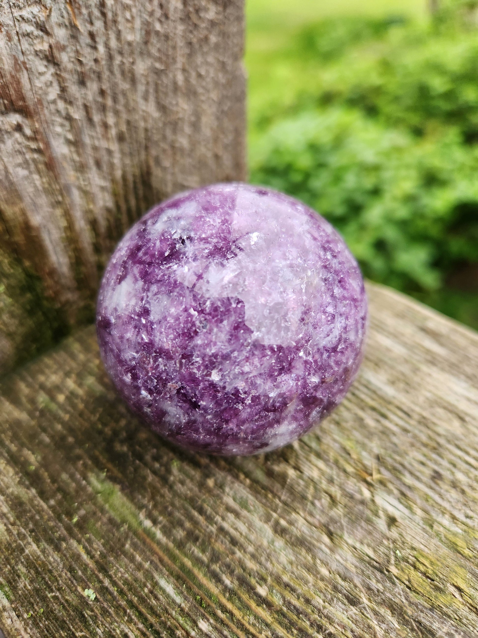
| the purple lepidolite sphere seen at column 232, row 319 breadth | 0.060 meters. |
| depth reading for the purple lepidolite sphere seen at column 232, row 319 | 0.122 meters. |
